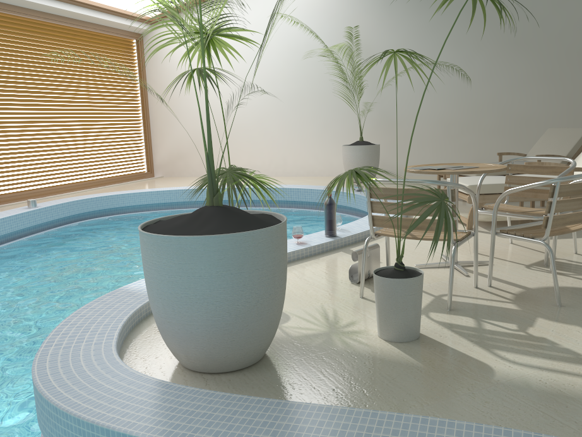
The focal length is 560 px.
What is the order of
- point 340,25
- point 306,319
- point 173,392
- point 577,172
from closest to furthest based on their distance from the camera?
point 173,392 < point 306,319 < point 577,172 < point 340,25

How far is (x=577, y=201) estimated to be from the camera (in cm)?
320

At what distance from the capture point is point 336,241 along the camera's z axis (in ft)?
15.5

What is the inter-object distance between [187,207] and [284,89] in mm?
3313

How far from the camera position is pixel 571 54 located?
9.15m

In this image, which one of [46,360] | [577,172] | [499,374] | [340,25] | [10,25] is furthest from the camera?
[340,25]

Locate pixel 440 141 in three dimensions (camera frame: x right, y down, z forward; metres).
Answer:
(2.71, -1.40, 10.11)

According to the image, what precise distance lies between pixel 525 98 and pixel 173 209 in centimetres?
622

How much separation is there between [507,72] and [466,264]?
665 centimetres

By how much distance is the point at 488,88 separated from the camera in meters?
9.68

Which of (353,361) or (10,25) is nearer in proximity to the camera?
(353,361)

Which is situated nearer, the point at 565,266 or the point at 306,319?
the point at 306,319

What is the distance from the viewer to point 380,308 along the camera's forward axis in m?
2.72

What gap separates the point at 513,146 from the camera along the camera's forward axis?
970 cm

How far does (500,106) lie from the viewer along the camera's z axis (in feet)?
31.7

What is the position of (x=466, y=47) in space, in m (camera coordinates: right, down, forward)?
(3.05, -2.98, 9.69)

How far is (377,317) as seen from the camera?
9.08ft

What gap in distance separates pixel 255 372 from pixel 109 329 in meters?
0.86

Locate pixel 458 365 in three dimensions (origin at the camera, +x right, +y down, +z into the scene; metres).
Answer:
(0.73, 0.64, 2.43)

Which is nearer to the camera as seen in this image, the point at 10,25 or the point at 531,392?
the point at 531,392

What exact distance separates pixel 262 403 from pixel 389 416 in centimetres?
46

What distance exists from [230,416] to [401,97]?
29.7 feet

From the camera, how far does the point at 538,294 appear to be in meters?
3.33
